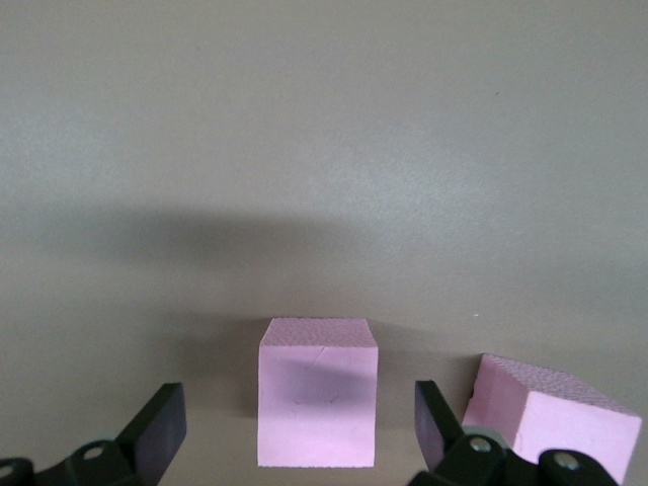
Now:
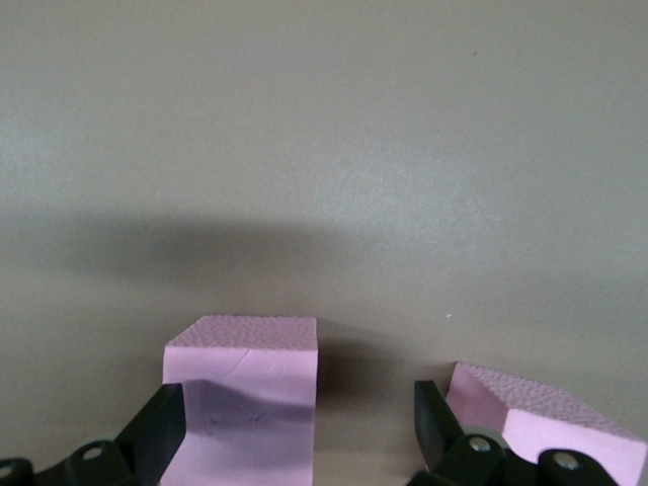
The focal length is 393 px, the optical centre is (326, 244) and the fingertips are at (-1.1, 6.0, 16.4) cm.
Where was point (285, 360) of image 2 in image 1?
[352, 355]
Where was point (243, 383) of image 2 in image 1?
[321, 373]
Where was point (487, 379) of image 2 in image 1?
[510, 367]
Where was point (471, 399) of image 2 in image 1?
[496, 384]
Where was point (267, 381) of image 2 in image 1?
[339, 371]
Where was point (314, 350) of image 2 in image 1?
[375, 347]
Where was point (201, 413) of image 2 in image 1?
[288, 397]
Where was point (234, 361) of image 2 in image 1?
[313, 356]
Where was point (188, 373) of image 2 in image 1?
[278, 366]
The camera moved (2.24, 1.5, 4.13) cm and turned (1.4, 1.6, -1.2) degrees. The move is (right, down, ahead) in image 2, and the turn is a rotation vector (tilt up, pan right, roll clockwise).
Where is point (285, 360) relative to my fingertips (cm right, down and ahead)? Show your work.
In image 1: (352, 355)
Lens distortion: small
Corrected for the turn = (352, 355) rotated by (-1.4, -1.6, 1.2) degrees = (339, 366)
Parallax in x = 339 - 285 = 54 px
Pixels from centre = 339 - 326 = 13 px
Depth = (focal length * move right - pixels from centre * move ahead) / parallax = (393 * 2.24 - 13 * 4.13) / 54 = (880.32 - 53.69) / 54 = 826.63 / 54 = 15.3 cm
Right of the camera = (x - centre x) * depth / focal length = (285 - 326) * 15.3 / 393 = -1.6 cm
Down from the camera = (y - centre y) * depth / focal length = (360 - 244) * 15.3 / 393 = 4.5 cm
Offset = (right, down, depth) - fingertips = (-1.6, 4.5, 15.3) - (-1.1, 6.0, 16.4) = (-0.5, -1.5, -1.1) cm
If I closed now, would that point be between the fingertips? maybe
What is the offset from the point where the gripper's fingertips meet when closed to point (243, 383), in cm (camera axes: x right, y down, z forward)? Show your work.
In image 1: (321, 373)
Lens distortion: small
Corrected for the turn = (321, 373) rotated by (-1.4, -1.6, 1.2) degrees = (307, 384)
Parallax in x = 307 - 243 = 64 px
Pixels from centre = 307 - 326 = -19 px
Depth = (focal length * move right - pixels from centre * move ahead) / parallax = (393 * 2.24 - (-19) * 4.13) / 64 = (880.32 - (-78.47)) / 64 = 958.79 / 64 = 15.0 cm
Right of the camera = (x - centre x) * depth / focal length = (243 - 326) * 15.0 / 393 = -3.2 cm
Down from the camera = (y - centre y) * depth / focal length = (383 - 244) * 15.0 / 393 = 5.3 cm
Offset = (right, down, depth) - fingertips = (-3.2, 5.3, 15.0) - (-1.1, 6.0, 16.4) = (-2.1, -0.7, -1.4) cm
If I closed now, would that point be between the fingertips? maybe
